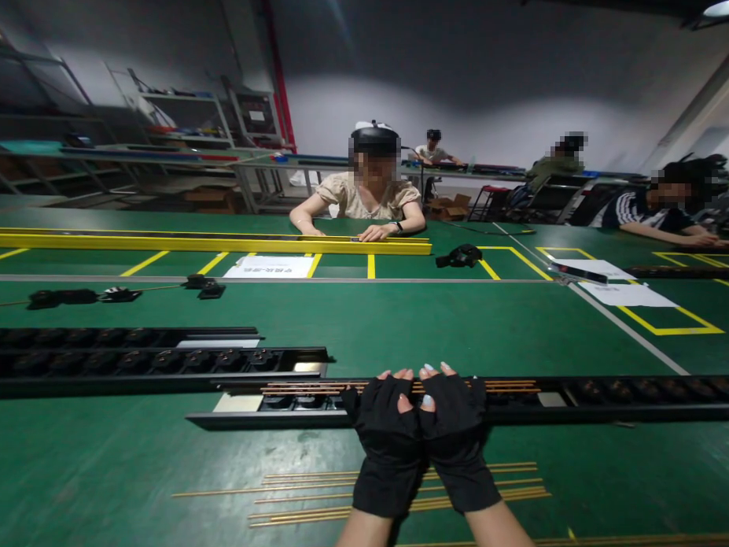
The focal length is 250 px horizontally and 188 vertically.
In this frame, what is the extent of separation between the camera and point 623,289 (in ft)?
2.156

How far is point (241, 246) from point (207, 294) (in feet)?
0.805

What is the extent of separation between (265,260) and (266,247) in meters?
0.069

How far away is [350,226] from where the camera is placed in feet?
4.104

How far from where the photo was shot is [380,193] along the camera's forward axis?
1.101 metres

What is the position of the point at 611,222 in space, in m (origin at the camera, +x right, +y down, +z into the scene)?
(1.498, -0.416, 1.308)

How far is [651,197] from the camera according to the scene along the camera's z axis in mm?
1166

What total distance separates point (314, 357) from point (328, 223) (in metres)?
0.939

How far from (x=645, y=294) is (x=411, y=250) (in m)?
0.733

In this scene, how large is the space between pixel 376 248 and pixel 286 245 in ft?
0.952

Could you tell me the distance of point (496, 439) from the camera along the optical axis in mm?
321

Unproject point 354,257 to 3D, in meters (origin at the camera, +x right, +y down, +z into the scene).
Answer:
(-0.064, -0.141, 1.694)

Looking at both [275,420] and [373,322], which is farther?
[373,322]

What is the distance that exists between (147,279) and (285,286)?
0.322 meters

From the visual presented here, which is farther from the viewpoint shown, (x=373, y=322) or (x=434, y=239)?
(x=434, y=239)

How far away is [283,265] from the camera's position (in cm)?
78.6

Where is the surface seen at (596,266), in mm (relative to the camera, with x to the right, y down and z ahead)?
(831, -35, 779)

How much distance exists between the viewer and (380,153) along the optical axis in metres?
0.968

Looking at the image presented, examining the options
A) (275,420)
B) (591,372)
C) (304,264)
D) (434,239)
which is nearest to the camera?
(275,420)

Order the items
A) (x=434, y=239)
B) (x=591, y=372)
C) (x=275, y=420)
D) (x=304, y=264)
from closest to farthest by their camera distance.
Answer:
1. (x=275, y=420)
2. (x=591, y=372)
3. (x=304, y=264)
4. (x=434, y=239)

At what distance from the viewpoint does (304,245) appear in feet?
2.738

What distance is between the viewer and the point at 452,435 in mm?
261

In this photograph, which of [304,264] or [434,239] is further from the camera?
[434,239]
